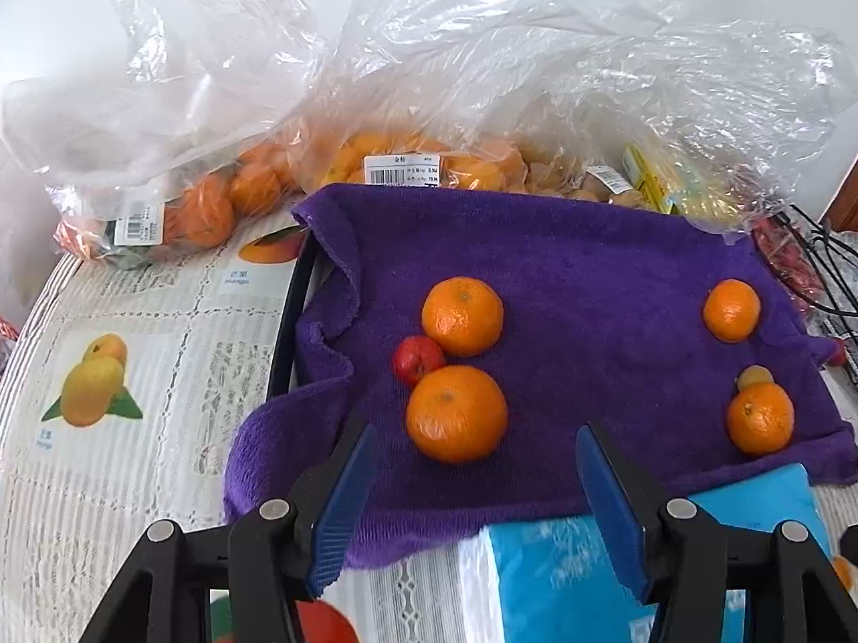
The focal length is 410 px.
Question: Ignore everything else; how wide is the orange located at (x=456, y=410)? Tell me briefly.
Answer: Just about 1.7 inches.

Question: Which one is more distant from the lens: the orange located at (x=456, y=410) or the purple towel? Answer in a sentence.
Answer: The purple towel lies farther out.

